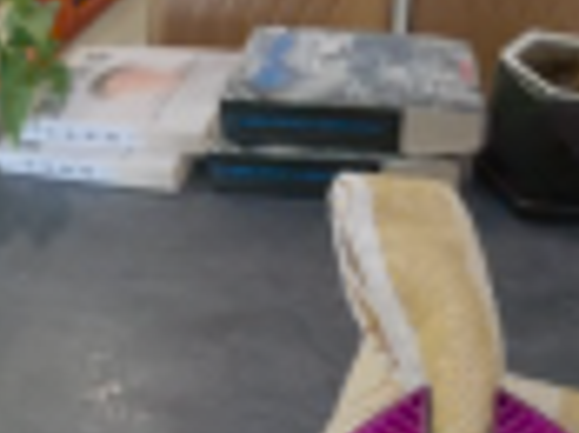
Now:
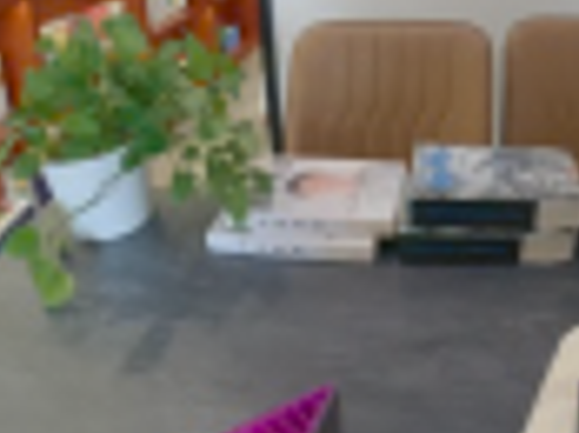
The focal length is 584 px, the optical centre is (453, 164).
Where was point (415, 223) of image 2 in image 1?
[229, 136]
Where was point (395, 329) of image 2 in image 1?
[181, 296]
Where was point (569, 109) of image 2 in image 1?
[492, 2]
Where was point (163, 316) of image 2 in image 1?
out of view
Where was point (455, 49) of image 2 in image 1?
out of view
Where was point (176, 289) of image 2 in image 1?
out of view
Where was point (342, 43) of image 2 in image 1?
out of view
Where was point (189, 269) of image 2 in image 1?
out of view
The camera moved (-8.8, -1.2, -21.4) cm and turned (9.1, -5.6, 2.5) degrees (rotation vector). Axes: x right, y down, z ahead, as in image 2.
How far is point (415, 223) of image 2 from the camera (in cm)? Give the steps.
Same point in image 1: (229, 136)
Lens distortion: too large to triangulate
Depth by eye: about 65.5 cm
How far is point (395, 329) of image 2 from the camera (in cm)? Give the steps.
Same point in image 1: (181, 296)
Lens distortion: too large to triangulate
Depth by eye: about 57.5 cm
